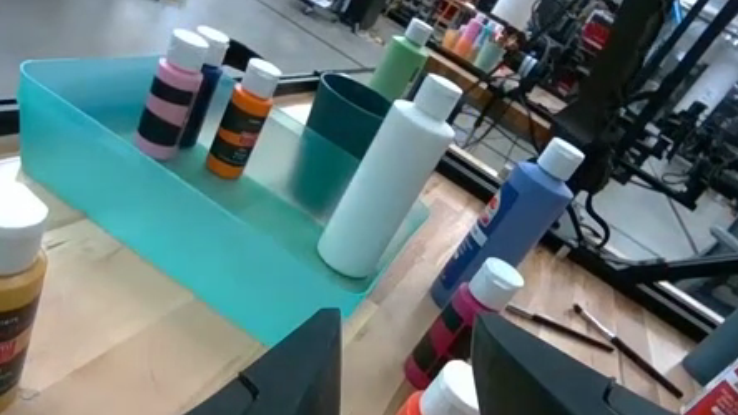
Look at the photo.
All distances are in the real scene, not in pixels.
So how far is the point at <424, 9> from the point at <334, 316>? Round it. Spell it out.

three hundred sixty-eight centimetres

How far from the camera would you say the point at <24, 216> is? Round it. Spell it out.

nineteen centimetres

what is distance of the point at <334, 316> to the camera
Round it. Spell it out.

ten centimetres

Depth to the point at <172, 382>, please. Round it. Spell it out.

twenty-seven centimetres

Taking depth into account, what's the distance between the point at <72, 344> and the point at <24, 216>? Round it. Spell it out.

eleven centimetres

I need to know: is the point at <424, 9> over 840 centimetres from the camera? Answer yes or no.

no

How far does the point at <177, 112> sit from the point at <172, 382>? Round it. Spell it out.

twenty-three centimetres

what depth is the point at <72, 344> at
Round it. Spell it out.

twenty-seven centimetres

